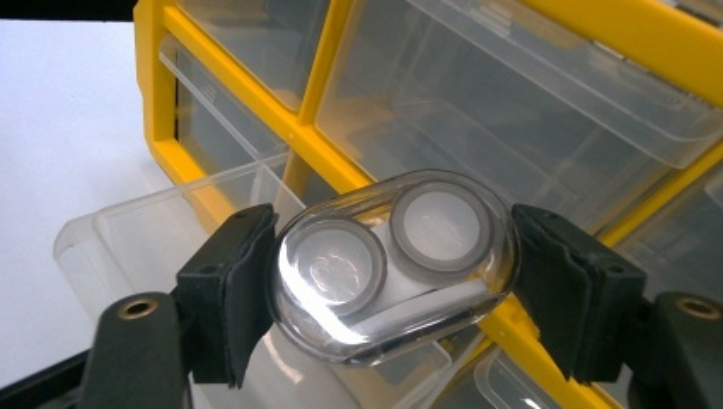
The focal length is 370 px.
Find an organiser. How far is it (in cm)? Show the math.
Position in the image: (473, 91)
Edges: (336, 62), (700, 153)
Span in pixels = √((700 - 336)² + (153 - 62)²) = 375 px
True span ≈ 11.7 cm
Distance from the camera = focal length · true span / span in pixels = 370 · 11.7 / 375 = 11.5 cm
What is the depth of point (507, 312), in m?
0.13
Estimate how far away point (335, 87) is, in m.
0.15
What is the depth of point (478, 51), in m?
0.11
